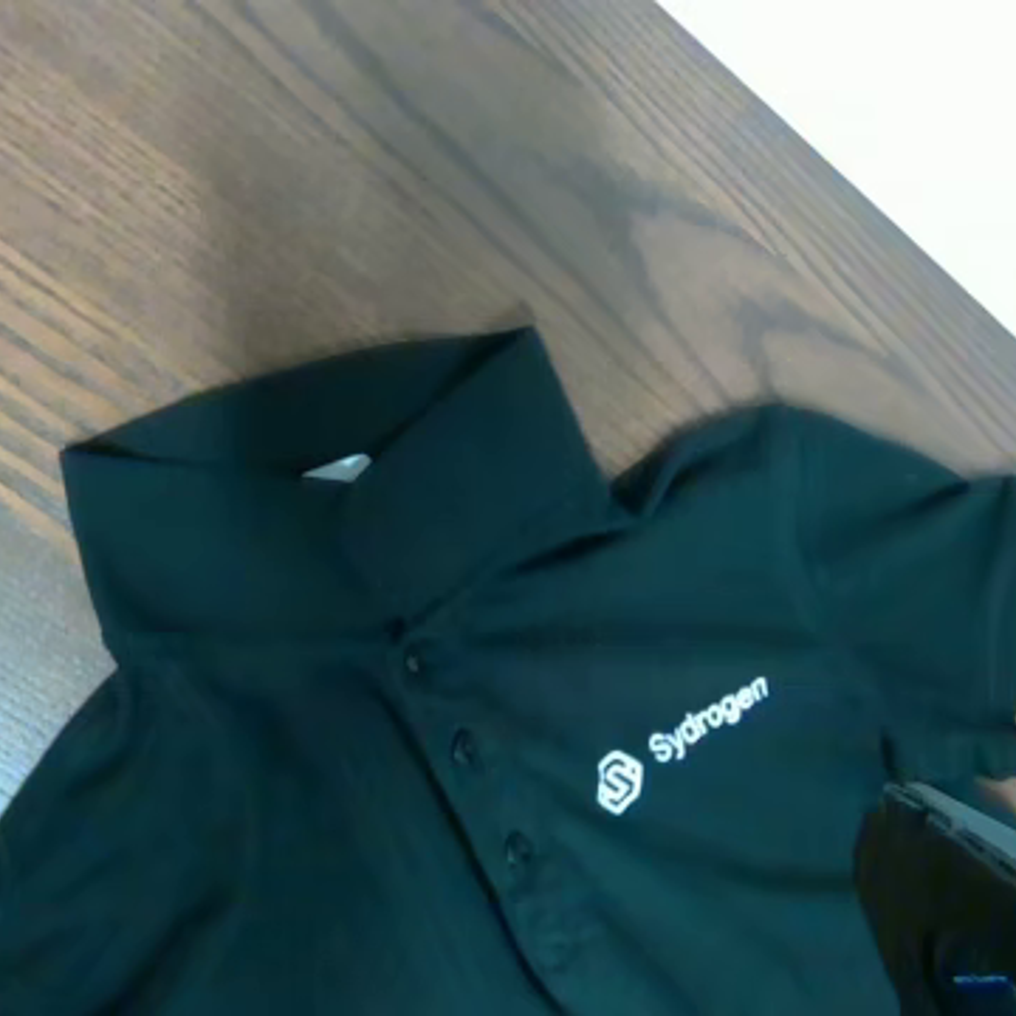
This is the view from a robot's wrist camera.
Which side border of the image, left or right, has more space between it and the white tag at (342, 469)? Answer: right
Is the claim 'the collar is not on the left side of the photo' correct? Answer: no
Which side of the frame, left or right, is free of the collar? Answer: right
